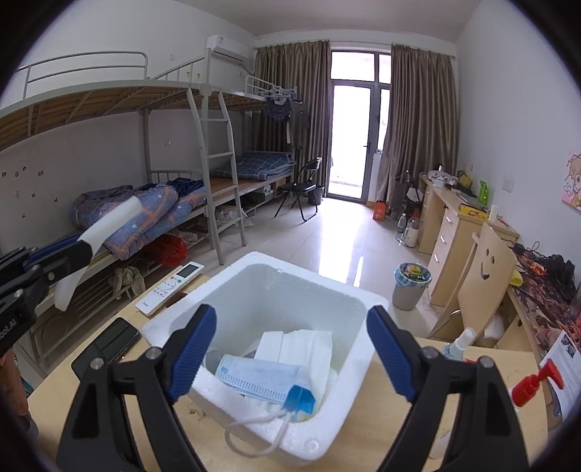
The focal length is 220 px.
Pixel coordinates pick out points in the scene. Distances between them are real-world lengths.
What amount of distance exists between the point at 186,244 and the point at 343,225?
1.815 m

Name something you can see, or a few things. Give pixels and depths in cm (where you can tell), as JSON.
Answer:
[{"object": "red pump bottle", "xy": [533, 384]}, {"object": "blue face mask", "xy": [261, 380]}, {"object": "small spray bottle", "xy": [459, 343], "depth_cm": 20.7}, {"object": "wooden table", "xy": [376, 417], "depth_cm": 22.2}, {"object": "white remote control", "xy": [171, 286], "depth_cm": 42.1}, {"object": "foam box", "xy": [254, 265], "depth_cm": 26.1}]

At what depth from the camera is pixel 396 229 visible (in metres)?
2.682

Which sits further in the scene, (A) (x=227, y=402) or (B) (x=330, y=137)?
(B) (x=330, y=137)

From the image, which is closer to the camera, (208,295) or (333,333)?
(208,295)

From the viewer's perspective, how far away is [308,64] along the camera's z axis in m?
2.643

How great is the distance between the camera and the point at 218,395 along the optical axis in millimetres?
118

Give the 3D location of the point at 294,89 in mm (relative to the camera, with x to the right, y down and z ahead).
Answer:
(56, -2434, 2812)

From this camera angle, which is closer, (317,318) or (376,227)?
(317,318)

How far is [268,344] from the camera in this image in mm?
246

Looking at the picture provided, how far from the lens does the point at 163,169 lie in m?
2.233

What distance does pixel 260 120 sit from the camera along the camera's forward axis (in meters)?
3.402

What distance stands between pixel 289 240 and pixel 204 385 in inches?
84.64

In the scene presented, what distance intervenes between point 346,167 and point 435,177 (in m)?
1.601

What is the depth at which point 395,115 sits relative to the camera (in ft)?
8.386

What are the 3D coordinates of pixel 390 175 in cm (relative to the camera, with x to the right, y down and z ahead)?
(145.4, -104.2, 291.0)

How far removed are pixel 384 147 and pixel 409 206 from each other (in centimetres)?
104.7

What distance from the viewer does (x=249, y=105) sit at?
257.0cm
